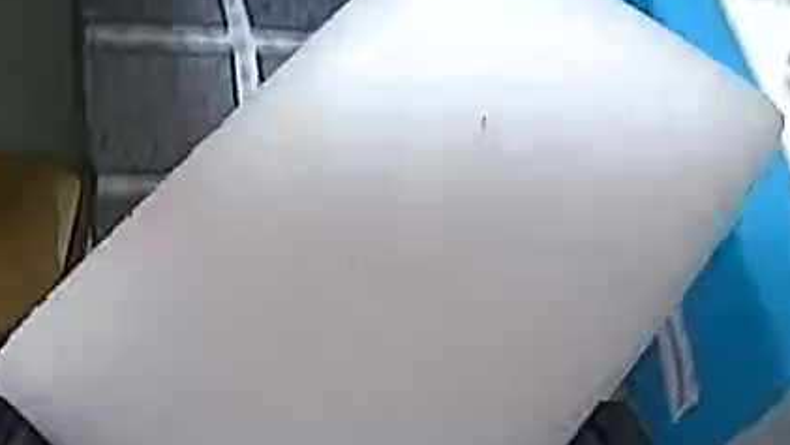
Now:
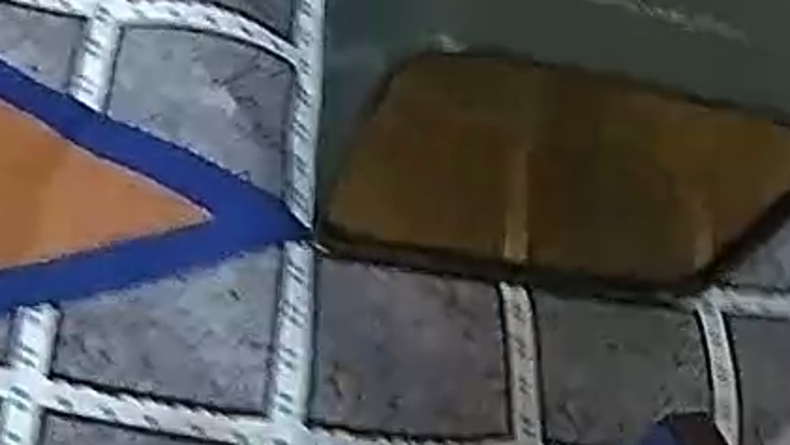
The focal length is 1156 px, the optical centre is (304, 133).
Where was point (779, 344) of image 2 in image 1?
hidden
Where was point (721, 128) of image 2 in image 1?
out of view
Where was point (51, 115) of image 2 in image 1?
out of view
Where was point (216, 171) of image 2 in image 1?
out of view
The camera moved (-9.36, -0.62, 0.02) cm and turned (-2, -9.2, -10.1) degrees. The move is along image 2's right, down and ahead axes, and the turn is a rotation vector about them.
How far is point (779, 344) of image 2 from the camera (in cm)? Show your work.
Same point in image 1: hidden, so can't triangulate
Depth by eye ≈ 21.9 cm
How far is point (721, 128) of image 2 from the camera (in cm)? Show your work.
Same point in image 1: out of view, so can't triangulate
Depth by eye ≈ 17.1 cm
